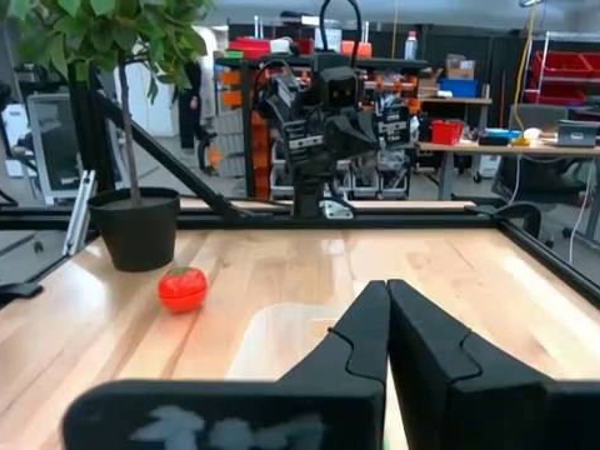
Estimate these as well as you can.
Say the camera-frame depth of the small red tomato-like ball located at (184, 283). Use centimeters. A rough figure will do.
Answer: 46 centimeters
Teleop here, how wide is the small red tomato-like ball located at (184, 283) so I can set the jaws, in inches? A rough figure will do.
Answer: 2 inches
